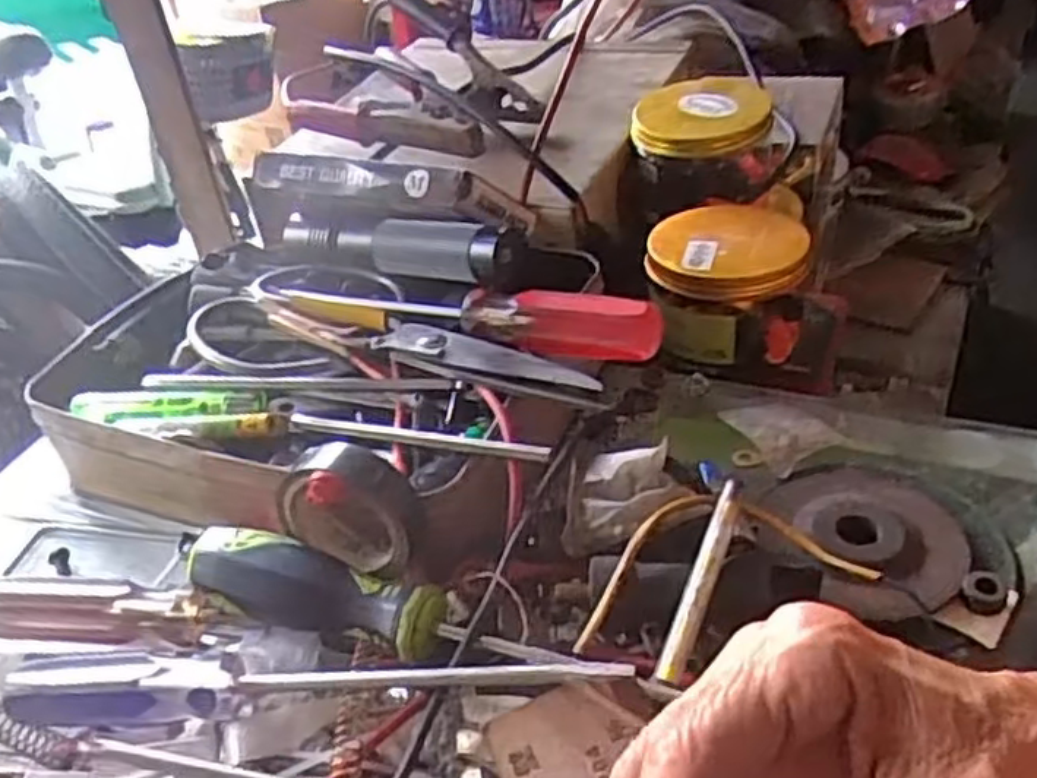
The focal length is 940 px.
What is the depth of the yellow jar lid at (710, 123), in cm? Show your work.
Opposite edges: (630, 124), (774, 112)
Actual span ~ 8.9 cm
Apparent span = sqrt((774 - 630)**2 + (124 - 112)**2) = 144 px
Depth = focal length * actual span / apparent span = 940 * 8.9 / 144 = 58.1 cm
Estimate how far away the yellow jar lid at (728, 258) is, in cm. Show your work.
Opposite edges: (645, 250), (812, 250)
Actual span ~ 8.9 cm
Apparent span = 812 - 645 = 167 px
Depth = focal length * actual span / apparent span = 940 * 8.9 / 167 = 50.1 cm
